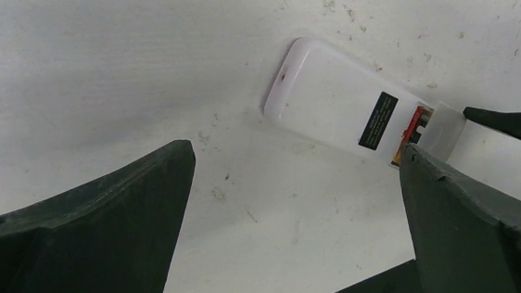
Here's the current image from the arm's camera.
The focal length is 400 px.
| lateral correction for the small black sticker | Right by 5.3 cm. |
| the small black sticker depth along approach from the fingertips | 8.2 cm. |
